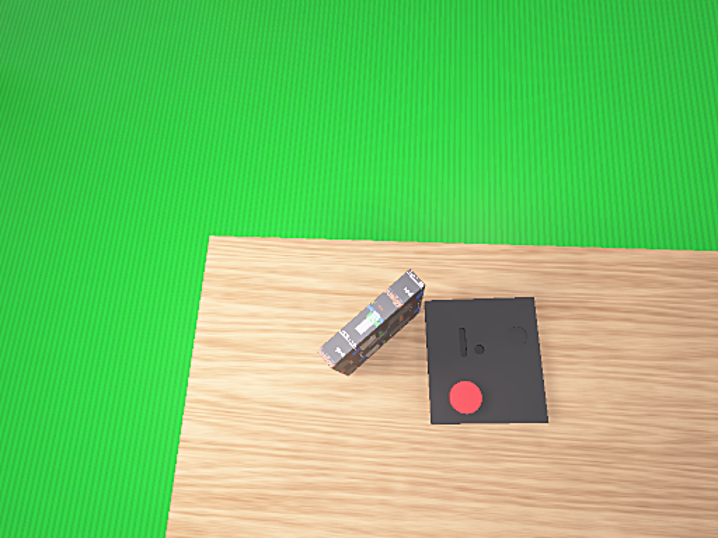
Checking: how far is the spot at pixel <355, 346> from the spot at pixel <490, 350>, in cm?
30.9
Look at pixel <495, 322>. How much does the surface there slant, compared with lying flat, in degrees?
0
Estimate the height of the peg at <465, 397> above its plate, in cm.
1.6
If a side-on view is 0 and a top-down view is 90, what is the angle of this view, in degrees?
74
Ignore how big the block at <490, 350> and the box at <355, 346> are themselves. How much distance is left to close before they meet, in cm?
1.0
